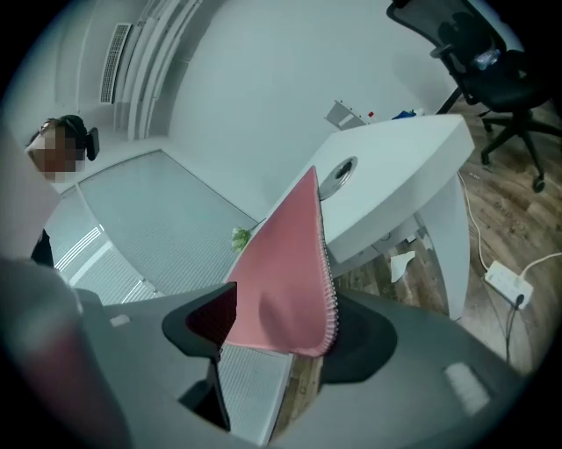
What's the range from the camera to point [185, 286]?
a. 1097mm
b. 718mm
b. 718mm
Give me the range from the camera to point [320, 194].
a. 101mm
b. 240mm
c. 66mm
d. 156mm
d. 156mm
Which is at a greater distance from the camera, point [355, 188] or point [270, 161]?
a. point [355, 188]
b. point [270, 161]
b. point [270, 161]
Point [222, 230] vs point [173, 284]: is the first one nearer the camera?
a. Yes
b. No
b. No
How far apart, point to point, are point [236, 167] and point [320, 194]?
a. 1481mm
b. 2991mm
a. 1481mm
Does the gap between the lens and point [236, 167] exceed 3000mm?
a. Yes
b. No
b. No
